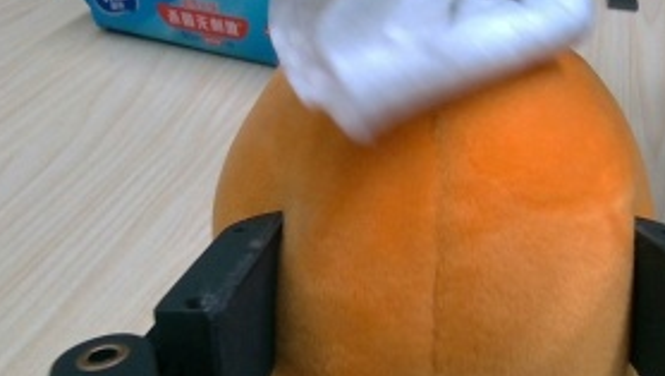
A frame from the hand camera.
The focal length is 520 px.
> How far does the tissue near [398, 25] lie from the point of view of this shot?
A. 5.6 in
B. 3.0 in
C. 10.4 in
B. 3.0 in
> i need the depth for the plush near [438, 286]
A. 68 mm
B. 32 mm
A. 68 mm
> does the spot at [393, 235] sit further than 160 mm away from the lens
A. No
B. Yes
A. No
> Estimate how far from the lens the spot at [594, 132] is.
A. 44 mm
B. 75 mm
B. 75 mm
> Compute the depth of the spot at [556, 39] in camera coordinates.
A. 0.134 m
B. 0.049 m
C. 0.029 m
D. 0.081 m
D. 0.081 m
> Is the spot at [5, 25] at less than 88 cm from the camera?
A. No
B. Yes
B. Yes
